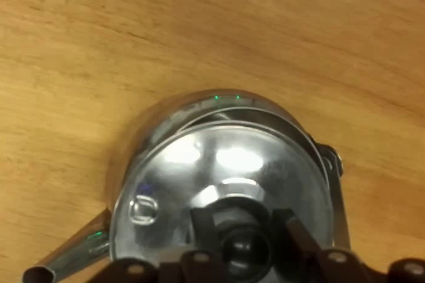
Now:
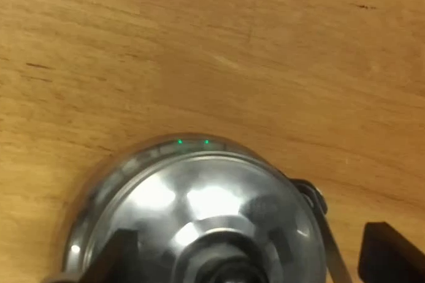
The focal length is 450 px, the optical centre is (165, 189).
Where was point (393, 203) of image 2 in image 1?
[394, 109]
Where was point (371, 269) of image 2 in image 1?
on the gripper
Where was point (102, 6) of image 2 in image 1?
out of view
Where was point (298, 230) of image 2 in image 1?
moved
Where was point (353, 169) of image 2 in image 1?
[360, 73]
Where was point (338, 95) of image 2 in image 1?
[355, 0]
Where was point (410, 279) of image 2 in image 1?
on the gripper
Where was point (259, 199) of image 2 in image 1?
moved
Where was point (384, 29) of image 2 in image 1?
out of view
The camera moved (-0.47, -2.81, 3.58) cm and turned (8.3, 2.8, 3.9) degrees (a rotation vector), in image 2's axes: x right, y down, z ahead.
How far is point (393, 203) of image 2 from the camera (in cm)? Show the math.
Match in image 1: (394, 109)
Lens distortion: small
With the camera's turn undone = (394, 109) rotated by (-8.3, -2.8, -3.9) degrees = (360, 162)
Disparity in y = 162 − 203 = -41 px
Pixels from centre = 162 − 189 = -27 px
Depth = (focal length × move down − pixels from centre × move ahead) / disparity = (450 × (-2.81) − (-27) × 3.58) / (-41) = (-1264.5 − (-96.66)) / (-41) = -1167.84 / (-41) = 28.5 cm
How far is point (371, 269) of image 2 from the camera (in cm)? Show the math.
Match in image 1: it moves with the camera, so can't triangulate
Depth by eye ≈ 15.6 cm
